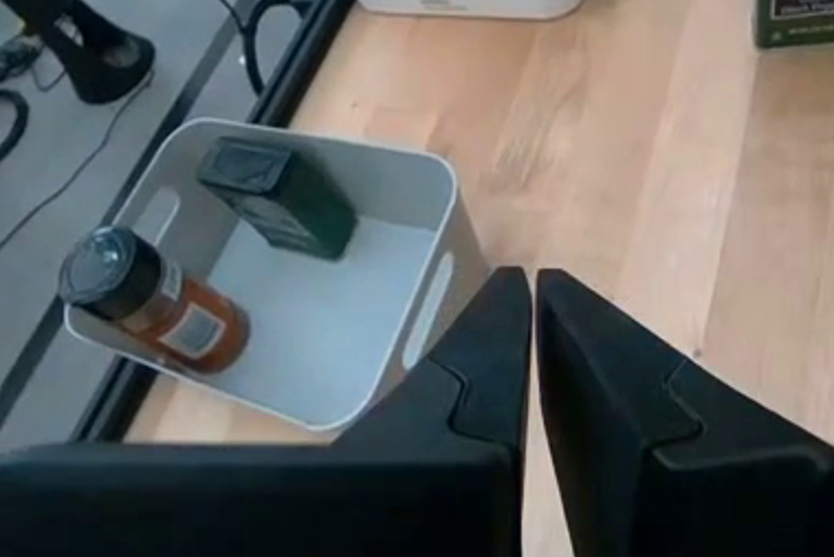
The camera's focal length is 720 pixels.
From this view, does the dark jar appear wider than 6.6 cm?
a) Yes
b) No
b)
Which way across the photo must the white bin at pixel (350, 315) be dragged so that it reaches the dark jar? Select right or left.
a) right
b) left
b)
